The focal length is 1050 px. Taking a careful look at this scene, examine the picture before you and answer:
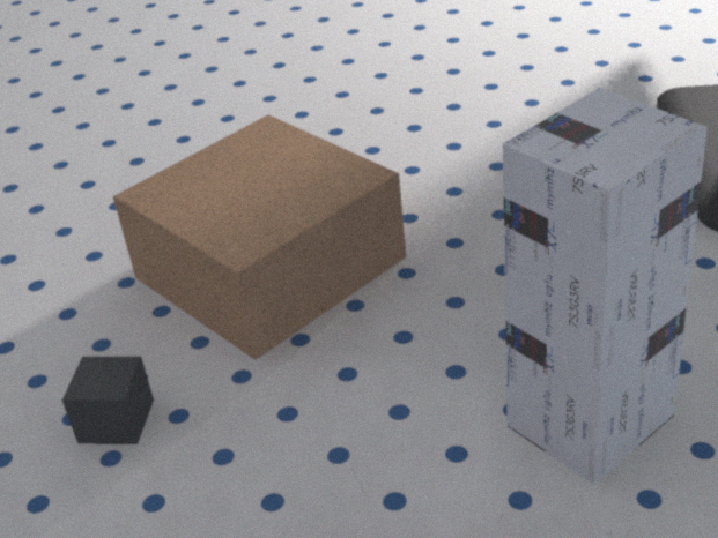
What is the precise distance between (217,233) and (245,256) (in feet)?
0.118

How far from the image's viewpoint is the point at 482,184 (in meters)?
0.863

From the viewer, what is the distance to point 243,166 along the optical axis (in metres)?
0.773

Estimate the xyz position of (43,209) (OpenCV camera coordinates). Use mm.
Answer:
(-272, -51, 898)

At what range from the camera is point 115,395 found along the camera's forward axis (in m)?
0.643

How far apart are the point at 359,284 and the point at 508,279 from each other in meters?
0.208

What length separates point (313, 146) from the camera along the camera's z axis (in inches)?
31.01

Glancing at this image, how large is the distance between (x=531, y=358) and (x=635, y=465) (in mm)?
93

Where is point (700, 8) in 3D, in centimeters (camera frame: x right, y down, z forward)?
(35.6, -27.2, 108.9)

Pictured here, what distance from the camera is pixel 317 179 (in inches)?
29.50

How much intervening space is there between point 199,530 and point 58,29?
785mm

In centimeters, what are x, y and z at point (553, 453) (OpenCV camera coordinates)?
(11.4, 10.9, 61.9)

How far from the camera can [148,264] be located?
0.772 metres

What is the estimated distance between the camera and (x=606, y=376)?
1.823 ft

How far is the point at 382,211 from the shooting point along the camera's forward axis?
75.0cm

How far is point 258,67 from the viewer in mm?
1078
